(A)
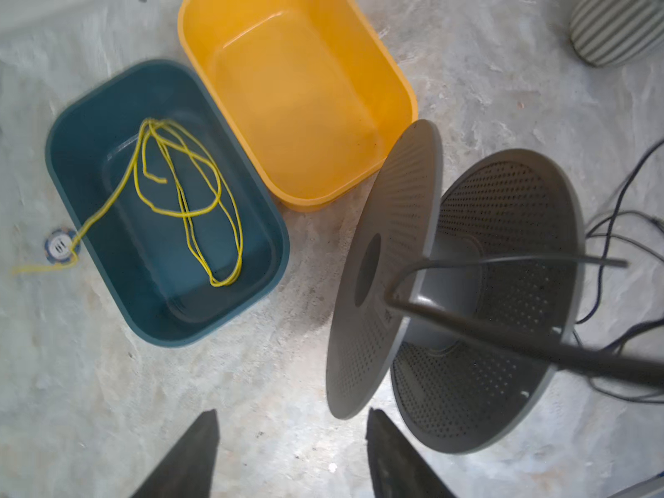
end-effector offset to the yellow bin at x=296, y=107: 0.4 inches right, 3.8 inches up, 12.2 inches forward
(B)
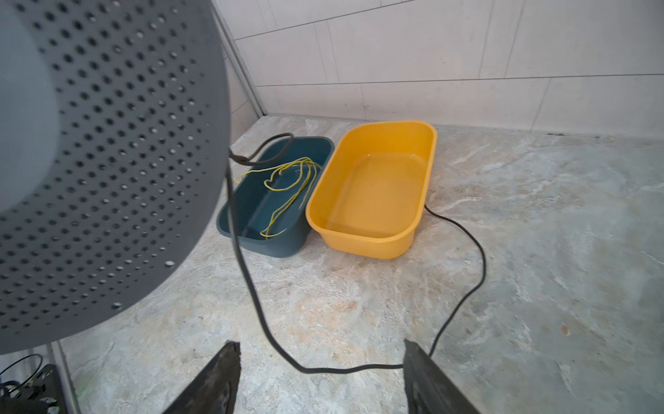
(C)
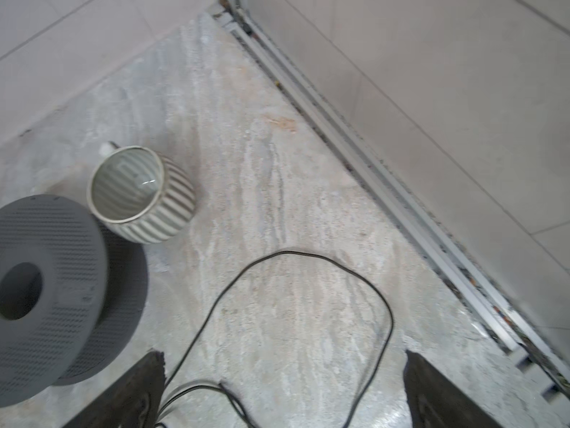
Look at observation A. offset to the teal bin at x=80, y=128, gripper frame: 8.3 inches left, 3.0 inches up, 9.9 inches forward
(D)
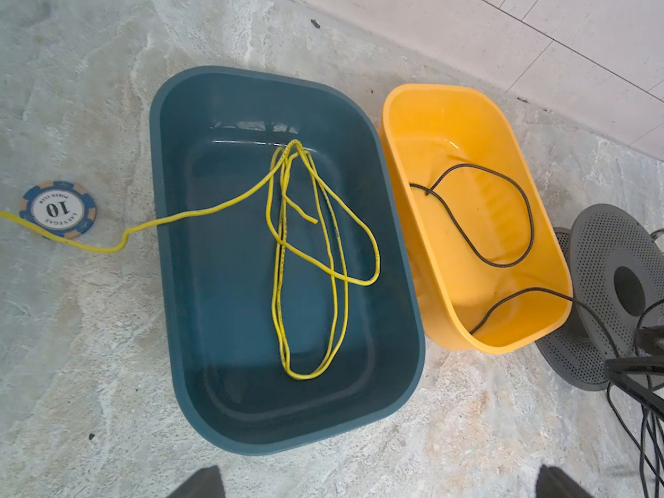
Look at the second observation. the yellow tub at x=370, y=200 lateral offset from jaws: 3.6 inches right
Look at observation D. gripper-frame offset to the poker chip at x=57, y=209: 8.4 inches left, 0.8 inches up, 7.0 inches forward
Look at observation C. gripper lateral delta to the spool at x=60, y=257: 9.0 inches left
